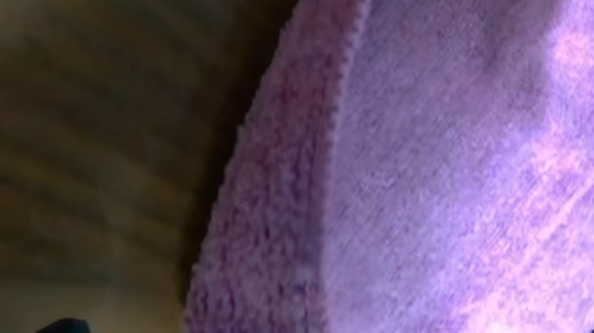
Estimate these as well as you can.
Depth to the surface at (382, 209), please. Give it in mm. Answer: 143 millimeters.
Determine whether the surface at (495, 259) or the surface at (165, 320) is closer to the camera. Answer: The surface at (165, 320).
Tell me which of the surface at (468, 84) and the surface at (276, 190) sits nearer to the lens. Answer: The surface at (276, 190).
For this image, determine the depth of the surface at (572, 5). Give it in mm. Answer: 144 millimeters.
From the camera, how far is the surface at (66, 293) (mm)? Answer: 118 millimeters.
Give me the direct distance from the surface at (66, 293) to the surface at (572, 5). Give it in mm. Answer: 145 millimeters.
Measure the surface at (382, 209) to the surface at (276, 190), straight line. Give it in mm. Answer: 54 millimeters.
